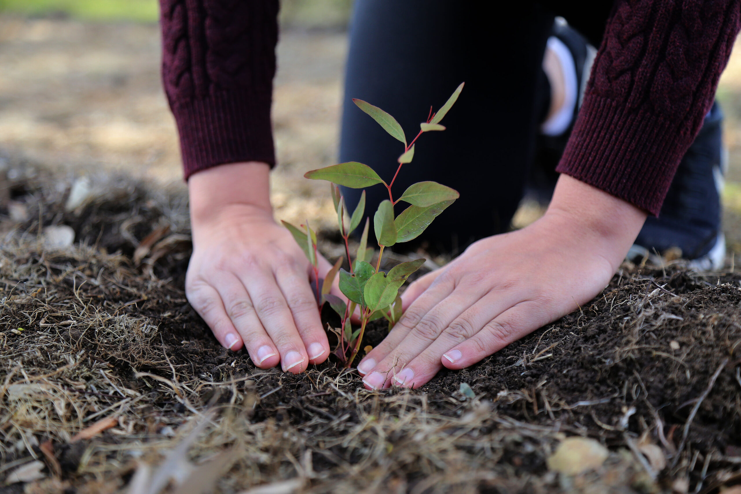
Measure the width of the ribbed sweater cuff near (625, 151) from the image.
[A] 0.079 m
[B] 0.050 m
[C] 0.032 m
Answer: A
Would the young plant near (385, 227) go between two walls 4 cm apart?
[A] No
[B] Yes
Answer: A
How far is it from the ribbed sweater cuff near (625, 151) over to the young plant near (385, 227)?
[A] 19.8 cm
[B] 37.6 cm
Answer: A
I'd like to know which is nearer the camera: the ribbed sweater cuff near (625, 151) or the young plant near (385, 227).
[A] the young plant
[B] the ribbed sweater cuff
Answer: A
